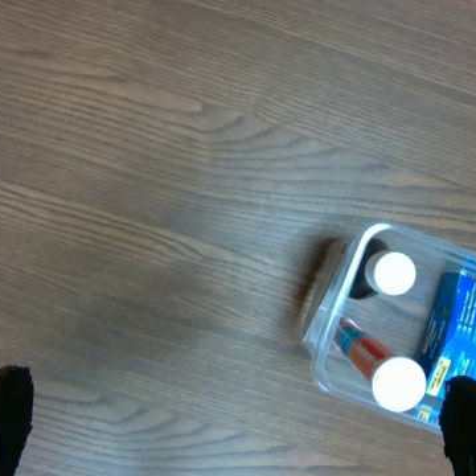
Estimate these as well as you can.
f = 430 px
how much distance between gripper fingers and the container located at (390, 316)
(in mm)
351 mm
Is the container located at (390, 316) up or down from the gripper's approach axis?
down
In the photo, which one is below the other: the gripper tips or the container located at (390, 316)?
the gripper tips
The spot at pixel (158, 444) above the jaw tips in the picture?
no
